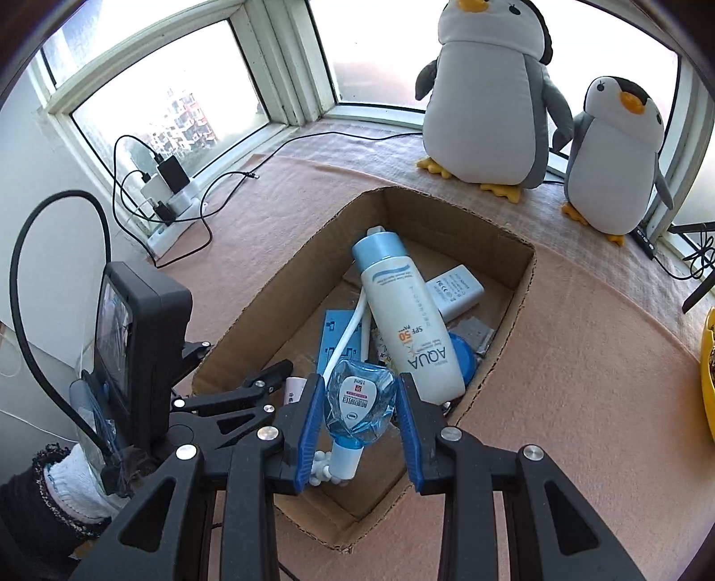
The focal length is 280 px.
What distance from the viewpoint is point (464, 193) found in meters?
0.315

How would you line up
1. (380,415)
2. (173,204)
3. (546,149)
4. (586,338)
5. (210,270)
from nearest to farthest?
(380,415)
(586,338)
(546,149)
(210,270)
(173,204)

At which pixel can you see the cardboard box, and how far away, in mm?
(514,313), 171 mm

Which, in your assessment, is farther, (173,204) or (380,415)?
(173,204)

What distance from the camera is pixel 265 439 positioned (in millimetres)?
73

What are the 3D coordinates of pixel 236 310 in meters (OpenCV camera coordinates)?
(-0.138, -0.001, 0.289)

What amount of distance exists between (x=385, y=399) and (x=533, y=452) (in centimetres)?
6.2

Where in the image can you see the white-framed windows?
(250,90)

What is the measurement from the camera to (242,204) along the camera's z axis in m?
0.394

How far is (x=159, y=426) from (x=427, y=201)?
259 mm

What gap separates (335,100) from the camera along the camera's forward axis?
0.486 m

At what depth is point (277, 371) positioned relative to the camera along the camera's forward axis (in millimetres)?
210

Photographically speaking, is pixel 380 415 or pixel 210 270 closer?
pixel 380 415

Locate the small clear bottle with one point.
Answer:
(358,402)

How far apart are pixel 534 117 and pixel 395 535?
43.0 cm

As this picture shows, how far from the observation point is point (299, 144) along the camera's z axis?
46.7 centimetres

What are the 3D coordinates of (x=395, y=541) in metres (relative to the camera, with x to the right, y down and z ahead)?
(0.028, 0.177, 0.156)

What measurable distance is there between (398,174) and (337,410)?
0.348m

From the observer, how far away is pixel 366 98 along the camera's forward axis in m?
0.450

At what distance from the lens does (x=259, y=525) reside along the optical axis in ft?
0.142
